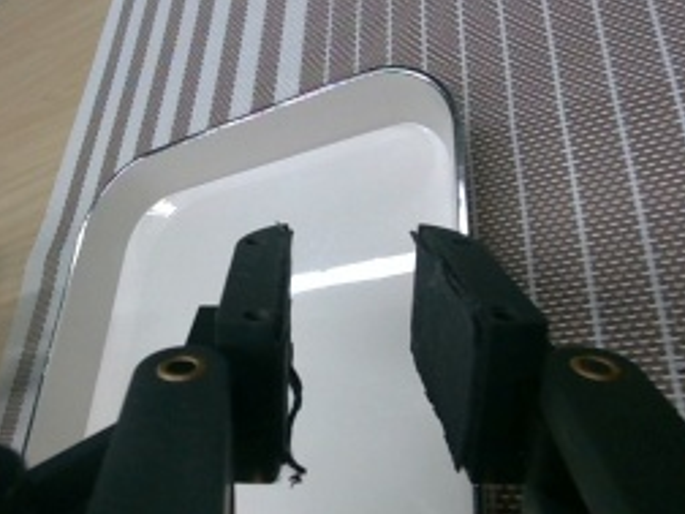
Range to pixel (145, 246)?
23.1 centimetres

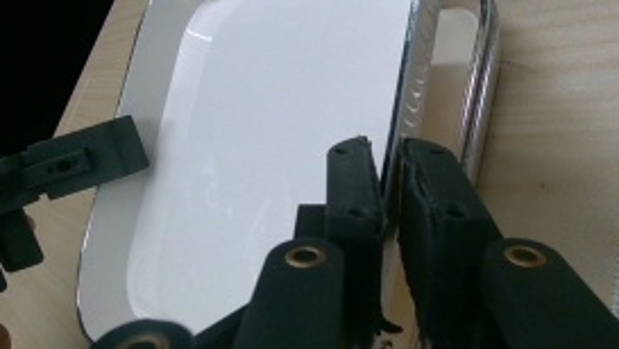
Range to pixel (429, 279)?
7.5 centimetres

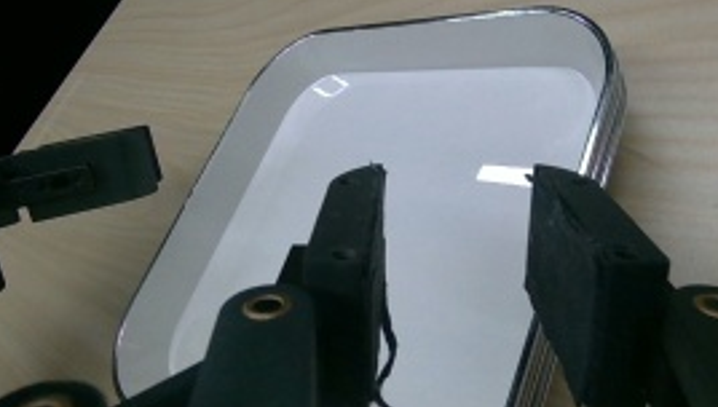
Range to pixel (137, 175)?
20.5 centimetres

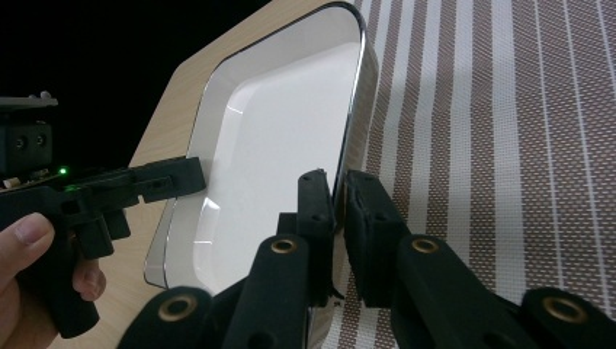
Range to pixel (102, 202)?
18.5 centimetres

